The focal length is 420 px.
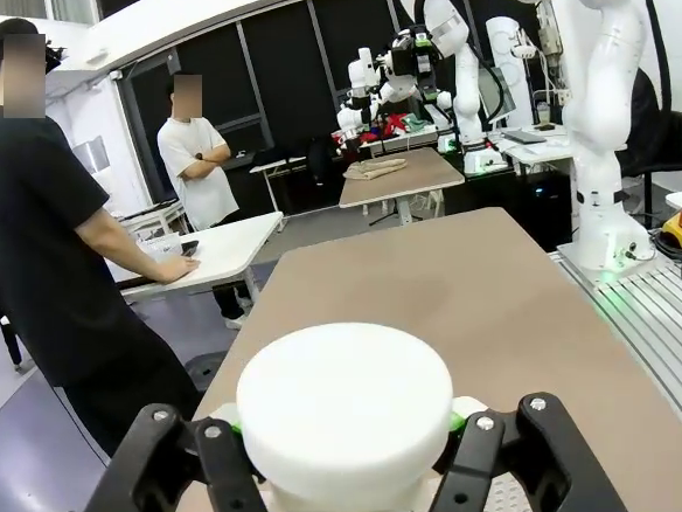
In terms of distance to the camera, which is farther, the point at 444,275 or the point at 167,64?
the point at 167,64

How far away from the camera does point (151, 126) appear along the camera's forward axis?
192.68 inches

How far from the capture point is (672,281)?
0.73 m

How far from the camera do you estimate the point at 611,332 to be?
0.48 meters

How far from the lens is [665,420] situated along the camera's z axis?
32.3 centimetres

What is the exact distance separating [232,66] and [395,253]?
4490 millimetres

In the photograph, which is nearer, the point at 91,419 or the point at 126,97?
the point at 91,419

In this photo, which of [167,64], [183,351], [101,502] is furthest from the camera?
[167,64]

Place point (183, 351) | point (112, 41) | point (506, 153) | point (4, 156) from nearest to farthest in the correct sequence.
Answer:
point (4, 156) → point (506, 153) → point (183, 351) → point (112, 41)

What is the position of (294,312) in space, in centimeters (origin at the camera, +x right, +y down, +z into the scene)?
(-8.8, 10.7, 79.5)

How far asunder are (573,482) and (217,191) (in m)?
2.57

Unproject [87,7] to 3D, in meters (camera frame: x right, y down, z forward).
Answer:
(-3.127, -3.018, 3.856)

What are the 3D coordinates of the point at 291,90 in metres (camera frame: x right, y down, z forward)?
(-0.584, -1.920, 4.646)

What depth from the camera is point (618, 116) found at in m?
0.68

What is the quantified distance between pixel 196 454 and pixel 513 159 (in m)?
2.14

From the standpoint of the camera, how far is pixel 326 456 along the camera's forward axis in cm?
8.1

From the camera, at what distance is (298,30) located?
171.92 inches

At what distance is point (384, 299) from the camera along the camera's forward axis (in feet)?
2.46

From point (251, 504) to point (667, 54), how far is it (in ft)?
12.47

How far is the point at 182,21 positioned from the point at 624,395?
5032mm

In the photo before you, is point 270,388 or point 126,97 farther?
point 126,97

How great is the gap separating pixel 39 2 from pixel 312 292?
4982mm

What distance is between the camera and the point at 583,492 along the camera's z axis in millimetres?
69
